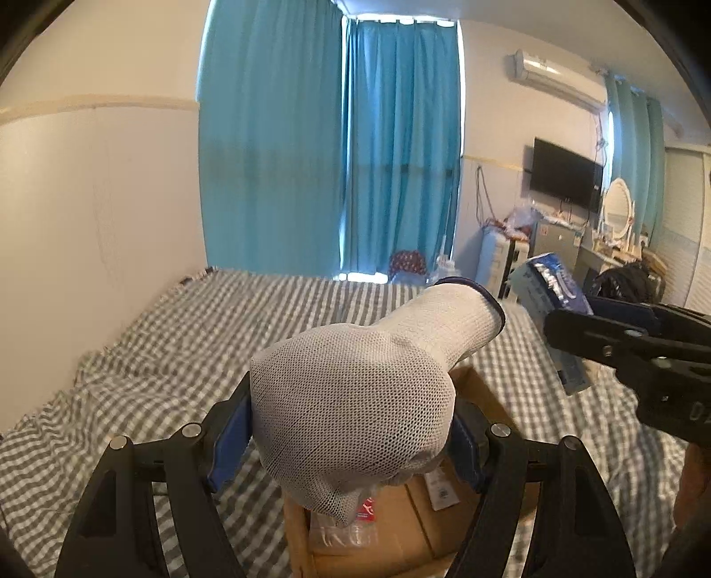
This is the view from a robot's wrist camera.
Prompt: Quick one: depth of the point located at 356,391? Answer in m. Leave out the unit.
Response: 0.08

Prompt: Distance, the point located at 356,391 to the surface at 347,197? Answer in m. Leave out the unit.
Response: 2.24

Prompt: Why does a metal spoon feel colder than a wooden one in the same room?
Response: Metal conducts heat away from your hand faster than wood does.

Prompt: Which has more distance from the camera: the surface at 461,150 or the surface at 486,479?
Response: surface at 461,150

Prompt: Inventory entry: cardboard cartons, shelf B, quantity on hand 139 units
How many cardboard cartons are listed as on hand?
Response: There are 139 units on hand.

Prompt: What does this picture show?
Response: It shows robotic-style grippers handling items over a bed in a lived-in bedroom.

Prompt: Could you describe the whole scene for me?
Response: A gripper holds a bundled pale knit item above an open cardboard box on a bed with a checked cover. Behind it are tall blue curtains, pale walls, a wall-mounted screen and an air conditioner. A second gripper on the right holds a small box.

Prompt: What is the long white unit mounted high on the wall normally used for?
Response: Cooling the room's air

